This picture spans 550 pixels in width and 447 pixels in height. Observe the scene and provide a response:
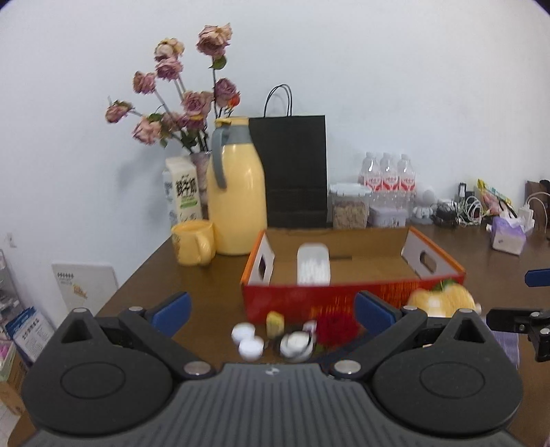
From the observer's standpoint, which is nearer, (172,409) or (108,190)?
(172,409)

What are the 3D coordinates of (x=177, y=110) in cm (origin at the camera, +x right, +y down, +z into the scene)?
(-30.7, -38.5, 72.3)

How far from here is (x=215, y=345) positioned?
30.8 centimetres

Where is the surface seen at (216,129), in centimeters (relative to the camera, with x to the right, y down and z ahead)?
(-11.5, -20.3, 48.5)

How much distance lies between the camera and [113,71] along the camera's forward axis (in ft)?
2.183

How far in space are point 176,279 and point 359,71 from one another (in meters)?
0.794

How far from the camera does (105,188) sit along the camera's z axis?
0.799 metres

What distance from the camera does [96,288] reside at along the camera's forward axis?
921 mm

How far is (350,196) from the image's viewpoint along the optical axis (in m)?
0.669

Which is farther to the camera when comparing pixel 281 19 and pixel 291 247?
pixel 281 19

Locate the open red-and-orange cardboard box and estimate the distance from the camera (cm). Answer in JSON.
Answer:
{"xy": [350, 275], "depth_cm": 47.5}

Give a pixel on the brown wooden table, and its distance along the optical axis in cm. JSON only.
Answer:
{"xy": [144, 292], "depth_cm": 43.1}

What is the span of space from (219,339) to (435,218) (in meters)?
0.805

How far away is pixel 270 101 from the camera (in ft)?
2.354

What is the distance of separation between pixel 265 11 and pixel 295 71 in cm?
25.1

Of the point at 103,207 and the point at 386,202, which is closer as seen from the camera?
the point at 386,202

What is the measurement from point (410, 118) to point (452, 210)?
0.349 metres

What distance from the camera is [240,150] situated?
543 millimetres

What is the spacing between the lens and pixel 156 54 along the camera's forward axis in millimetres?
469
